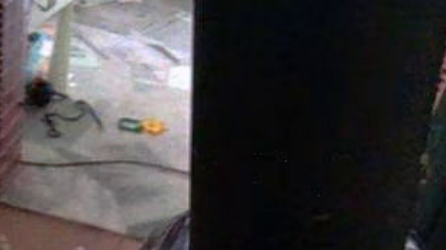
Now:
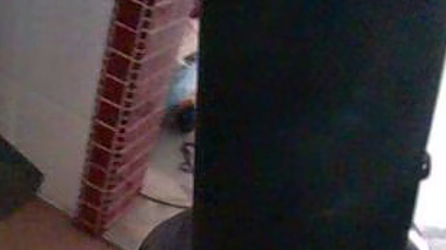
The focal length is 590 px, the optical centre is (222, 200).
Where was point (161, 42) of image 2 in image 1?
[13, 13]
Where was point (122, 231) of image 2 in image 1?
[12, 193]
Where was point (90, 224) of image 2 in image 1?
out of view
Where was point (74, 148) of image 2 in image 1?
out of view
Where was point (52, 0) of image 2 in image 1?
out of view
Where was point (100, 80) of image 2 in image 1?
out of view
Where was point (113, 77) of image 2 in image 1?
out of view
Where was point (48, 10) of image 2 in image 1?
out of view
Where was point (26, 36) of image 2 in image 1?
out of view
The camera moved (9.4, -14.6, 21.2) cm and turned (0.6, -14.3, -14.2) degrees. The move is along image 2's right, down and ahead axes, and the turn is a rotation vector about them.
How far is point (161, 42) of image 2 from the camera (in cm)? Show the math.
Match in image 1: (13, 13)
Lens distortion: small
Corrected for the turn = (13, 13) rotated by (-0.6, 14.3, 14.2) degrees = (215, 2)
Disparity in x = 215 - 161 = 54 px
Pixels from centre = 215 - 222 = -7 px
Depth = (focal length * move right - pixels from centre * move ahead) / disparity = (590 * 9.4 - (-7) * 21.2) / 54 = (5546 - (-148.4)) / 54 = 5694.4 / 54 = 105.5 cm
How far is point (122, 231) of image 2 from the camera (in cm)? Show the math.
Match in image 1: (12, 193)
Lens distortion: small
Corrected for the turn = (12, 193) rotated by (-0.6, 14.3, 14.2) degrees = (173, 168)
Disparity in y = 168 - 231 = -63 px
Pixels from centre = 168 - 200 = -32 px
Depth = (focal length * move down - pixels from centre * move ahead) / disparity = (590 * (-14.6) - (-32) * 21.2) / (-63) = (-8614 - (-678.4)) / (-63) = -7935.6 / (-63) = 126.0 cm
